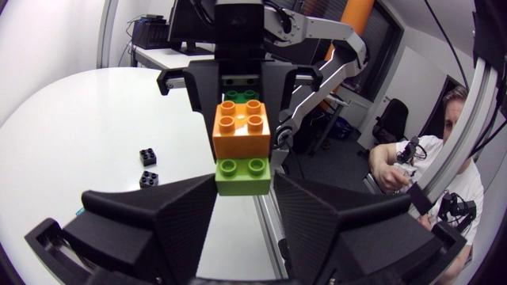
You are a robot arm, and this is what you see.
Is the orange brick at 242,126 less wide than 0.072 m? True or false? -> true
To put the orange brick at 242,126 at the green brick at 243,174, which way in the frame must it move? Answer with up or down. -> down
